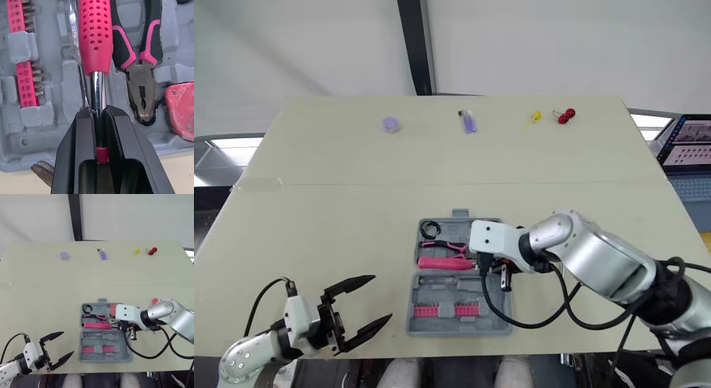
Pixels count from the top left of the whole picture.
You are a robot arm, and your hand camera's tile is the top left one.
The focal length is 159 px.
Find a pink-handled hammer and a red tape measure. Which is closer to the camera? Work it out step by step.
Pink-handled hammer: at (95, 32), depth ≈ 9.6 cm
Red tape measure: at (191, 112), depth ≈ 15.3 cm
Depths: 9.6 < 15.3
Closer to the camera: pink-handled hammer
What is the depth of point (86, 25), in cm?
9.7
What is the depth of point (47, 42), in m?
0.170
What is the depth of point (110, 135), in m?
0.078
